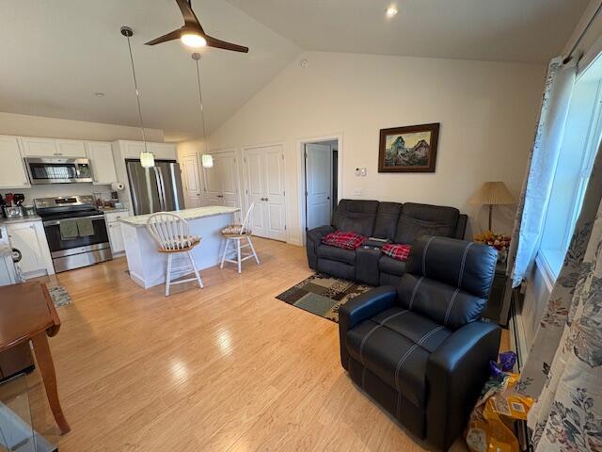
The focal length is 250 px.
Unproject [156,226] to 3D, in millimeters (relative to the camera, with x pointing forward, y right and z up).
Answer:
(2955, -1705, -6)

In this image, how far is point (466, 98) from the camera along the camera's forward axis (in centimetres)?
294

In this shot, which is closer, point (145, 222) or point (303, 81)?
point (145, 222)

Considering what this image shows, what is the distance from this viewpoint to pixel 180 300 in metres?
2.96

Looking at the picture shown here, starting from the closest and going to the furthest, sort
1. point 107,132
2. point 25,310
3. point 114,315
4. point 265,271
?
1. point 25,310
2. point 114,315
3. point 265,271
4. point 107,132

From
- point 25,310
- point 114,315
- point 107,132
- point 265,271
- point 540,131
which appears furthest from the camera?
point 107,132

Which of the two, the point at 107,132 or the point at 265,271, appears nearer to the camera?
the point at 265,271

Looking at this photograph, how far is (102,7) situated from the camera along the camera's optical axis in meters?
2.60

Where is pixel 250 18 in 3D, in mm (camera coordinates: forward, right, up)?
(3172, -638, 2629)

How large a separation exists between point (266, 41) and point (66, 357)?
4.35 meters

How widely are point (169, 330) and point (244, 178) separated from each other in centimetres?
389

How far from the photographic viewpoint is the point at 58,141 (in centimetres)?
402

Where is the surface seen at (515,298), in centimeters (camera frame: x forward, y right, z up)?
(229, 196, -66)

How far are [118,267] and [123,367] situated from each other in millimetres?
2627

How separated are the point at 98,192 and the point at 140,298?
2.90m

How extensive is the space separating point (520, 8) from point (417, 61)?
1.64 m

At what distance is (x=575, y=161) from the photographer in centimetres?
170

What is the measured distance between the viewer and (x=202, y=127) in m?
5.86

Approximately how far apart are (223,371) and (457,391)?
1.56m

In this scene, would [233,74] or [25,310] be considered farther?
[233,74]

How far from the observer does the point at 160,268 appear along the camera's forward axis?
342cm

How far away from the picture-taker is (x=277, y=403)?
5.37ft

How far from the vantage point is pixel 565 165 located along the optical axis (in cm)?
173
